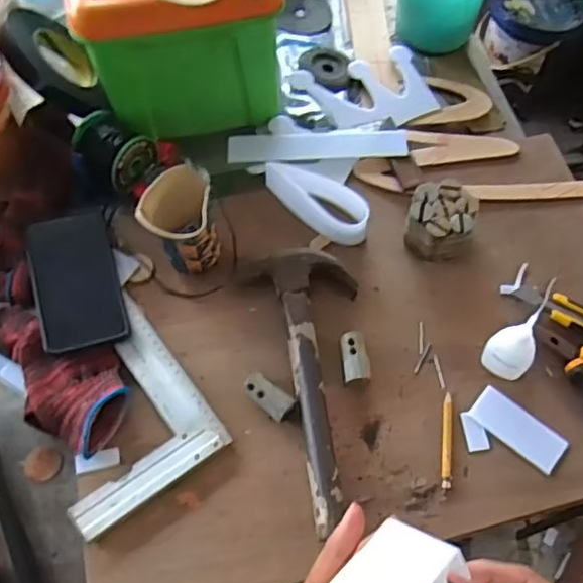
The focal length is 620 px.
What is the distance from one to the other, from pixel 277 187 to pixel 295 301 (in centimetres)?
14.2

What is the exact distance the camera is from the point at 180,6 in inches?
23.04

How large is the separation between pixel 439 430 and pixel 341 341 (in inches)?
5.04

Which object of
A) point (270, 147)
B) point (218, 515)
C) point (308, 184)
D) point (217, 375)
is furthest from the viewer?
point (270, 147)

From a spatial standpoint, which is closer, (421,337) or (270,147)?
(421,337)

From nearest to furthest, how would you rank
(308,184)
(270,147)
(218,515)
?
1. (218,515)
2. (308,184)
3. (270,147)

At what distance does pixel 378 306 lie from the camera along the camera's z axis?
644 mm

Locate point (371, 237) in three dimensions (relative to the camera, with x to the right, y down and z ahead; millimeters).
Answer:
(90, -60, 690)

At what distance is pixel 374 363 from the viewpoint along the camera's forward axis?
61.6 centimetres

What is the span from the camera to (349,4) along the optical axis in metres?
0.885

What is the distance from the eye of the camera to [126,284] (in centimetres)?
65.5

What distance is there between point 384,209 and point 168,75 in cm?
27.6

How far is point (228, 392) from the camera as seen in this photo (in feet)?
1.968

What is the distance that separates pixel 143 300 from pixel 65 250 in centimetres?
9.5

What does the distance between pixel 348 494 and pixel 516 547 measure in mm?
844

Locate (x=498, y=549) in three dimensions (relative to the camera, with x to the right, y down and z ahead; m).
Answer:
(0.423, 0.526, 1.200)

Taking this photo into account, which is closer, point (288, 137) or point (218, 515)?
point (218, 515)

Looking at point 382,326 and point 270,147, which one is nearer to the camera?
point 382,326

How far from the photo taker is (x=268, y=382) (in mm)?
587

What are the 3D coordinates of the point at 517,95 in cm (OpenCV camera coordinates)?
(55.9, -48.2, 151.9)

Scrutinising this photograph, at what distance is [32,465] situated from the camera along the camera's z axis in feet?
1.932

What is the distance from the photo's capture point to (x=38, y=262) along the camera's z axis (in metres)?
0.648

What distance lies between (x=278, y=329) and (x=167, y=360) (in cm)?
11.4
